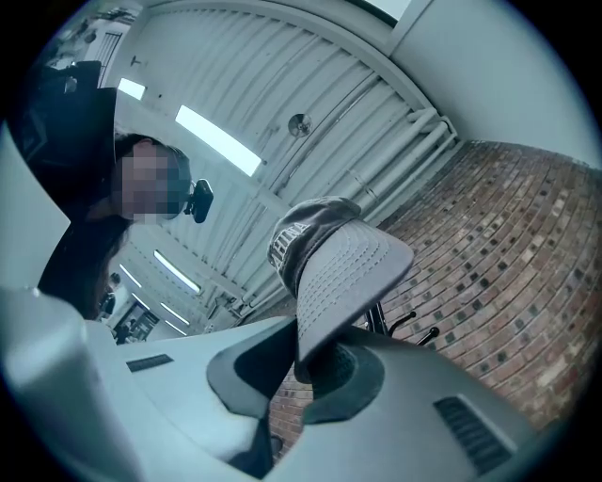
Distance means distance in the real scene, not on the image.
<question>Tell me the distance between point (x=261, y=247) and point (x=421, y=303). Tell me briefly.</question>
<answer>Roughly 1.9 meters.</answer>
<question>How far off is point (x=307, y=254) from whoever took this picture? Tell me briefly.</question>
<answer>Estimated at 0.1 meters.</answer>
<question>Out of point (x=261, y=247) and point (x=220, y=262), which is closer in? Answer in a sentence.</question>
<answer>Point (x=261, y=247) is closest.</answer>
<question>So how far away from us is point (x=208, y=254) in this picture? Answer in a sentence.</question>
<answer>It's about 2.3 meters away.</answer>
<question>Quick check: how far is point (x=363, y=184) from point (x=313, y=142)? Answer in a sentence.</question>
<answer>The distance is about 0.7 meters.</answer>
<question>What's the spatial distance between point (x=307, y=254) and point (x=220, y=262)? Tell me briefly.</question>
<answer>Roughly 2.7 meters.</answer>
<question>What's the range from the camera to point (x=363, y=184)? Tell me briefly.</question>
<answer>Roughly 1.1 meters from the viewpoint.</answer>
